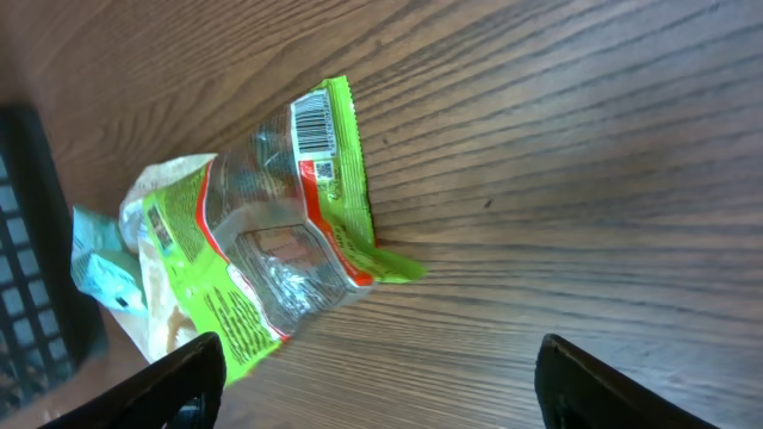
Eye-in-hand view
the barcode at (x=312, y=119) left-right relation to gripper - left
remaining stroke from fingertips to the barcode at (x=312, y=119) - 14.2 centimetres
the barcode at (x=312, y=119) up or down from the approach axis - up
